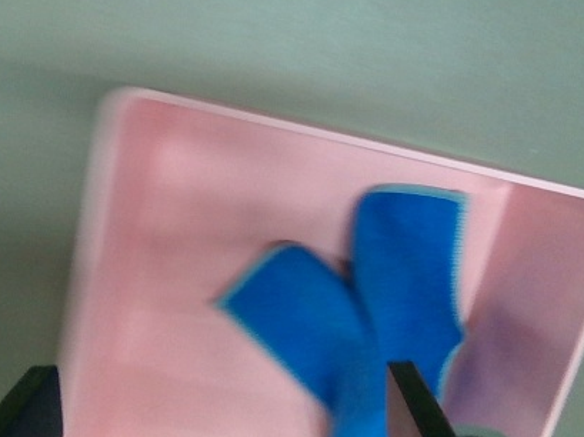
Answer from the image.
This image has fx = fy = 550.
the pink box at (187, 420) distance from viewpoint (centimetres)	38
tool tip to the blue cloth at (333, 330) (centimetres)	19
gripper line-up move for the pink box at (187, 420) (centimetres)	left by 4, then down by 14
